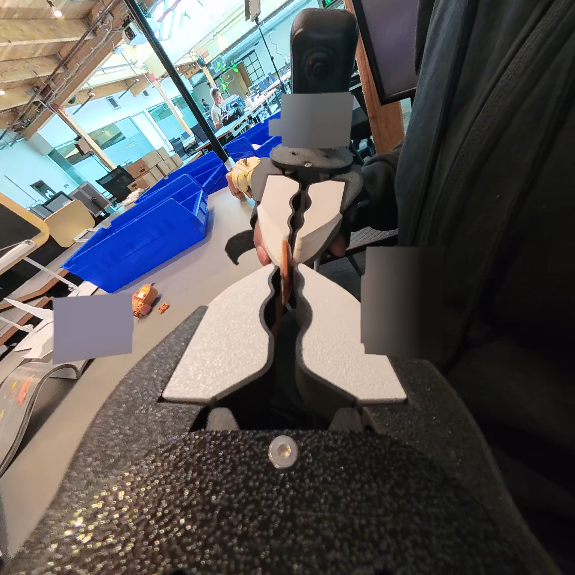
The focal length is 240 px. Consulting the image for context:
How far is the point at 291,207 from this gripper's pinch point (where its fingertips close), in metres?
0.055

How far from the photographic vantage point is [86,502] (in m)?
0.045

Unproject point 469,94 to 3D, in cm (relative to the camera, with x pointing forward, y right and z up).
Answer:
(12.4, 9.3, 9.9)

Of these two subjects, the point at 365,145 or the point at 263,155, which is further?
the point at 365,145

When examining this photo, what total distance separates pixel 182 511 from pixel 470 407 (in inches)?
6.36

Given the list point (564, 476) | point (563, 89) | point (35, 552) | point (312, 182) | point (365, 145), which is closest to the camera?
point (35, 552)

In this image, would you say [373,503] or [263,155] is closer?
[373,503]

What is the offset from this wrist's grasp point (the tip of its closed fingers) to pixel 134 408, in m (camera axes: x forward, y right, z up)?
(-0.083, -0.037, -0.041)

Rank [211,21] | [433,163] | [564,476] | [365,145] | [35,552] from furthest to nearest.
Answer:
[211,21] > [365,145] > [433,163] > [564,476] > [35,552]

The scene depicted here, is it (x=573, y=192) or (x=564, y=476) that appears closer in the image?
(x=573, y=192)

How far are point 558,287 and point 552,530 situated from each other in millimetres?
105

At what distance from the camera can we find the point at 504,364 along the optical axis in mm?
128

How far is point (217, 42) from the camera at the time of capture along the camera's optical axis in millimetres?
4966

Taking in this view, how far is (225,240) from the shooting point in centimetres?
47.3

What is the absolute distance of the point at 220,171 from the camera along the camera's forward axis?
0.894 m

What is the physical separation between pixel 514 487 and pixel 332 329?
127 millimetres

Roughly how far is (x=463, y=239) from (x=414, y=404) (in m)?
0.108

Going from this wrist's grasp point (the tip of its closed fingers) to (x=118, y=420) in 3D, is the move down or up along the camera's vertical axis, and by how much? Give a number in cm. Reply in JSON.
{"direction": "down", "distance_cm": 4.3}

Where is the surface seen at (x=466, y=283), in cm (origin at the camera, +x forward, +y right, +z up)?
(13.6, 10.1, 0.2)

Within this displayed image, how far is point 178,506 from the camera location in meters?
0.042

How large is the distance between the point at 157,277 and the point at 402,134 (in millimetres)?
1697

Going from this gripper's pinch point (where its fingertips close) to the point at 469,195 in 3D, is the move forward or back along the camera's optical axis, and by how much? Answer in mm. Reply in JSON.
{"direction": "back", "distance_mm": 20}

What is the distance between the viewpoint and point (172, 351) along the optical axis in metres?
0.075

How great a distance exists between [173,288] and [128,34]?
6.879 metres

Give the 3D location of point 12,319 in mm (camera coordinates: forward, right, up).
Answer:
(1465, -1671, -196)

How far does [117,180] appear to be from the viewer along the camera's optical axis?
2.844m

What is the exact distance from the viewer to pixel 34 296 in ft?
4.998
